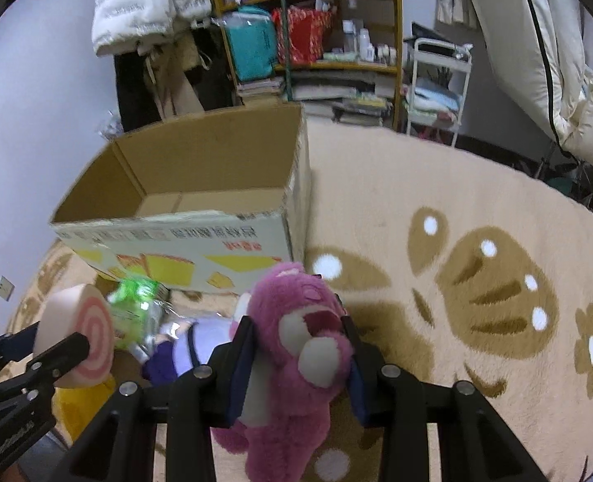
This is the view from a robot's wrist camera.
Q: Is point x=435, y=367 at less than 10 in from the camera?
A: Yes.
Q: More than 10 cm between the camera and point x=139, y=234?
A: Yes.
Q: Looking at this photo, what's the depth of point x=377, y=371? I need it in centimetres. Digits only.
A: 7.4
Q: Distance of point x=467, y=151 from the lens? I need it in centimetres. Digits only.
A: 108.7
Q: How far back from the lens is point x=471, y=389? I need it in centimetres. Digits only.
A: 5.6
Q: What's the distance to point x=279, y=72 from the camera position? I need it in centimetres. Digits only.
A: 88.1
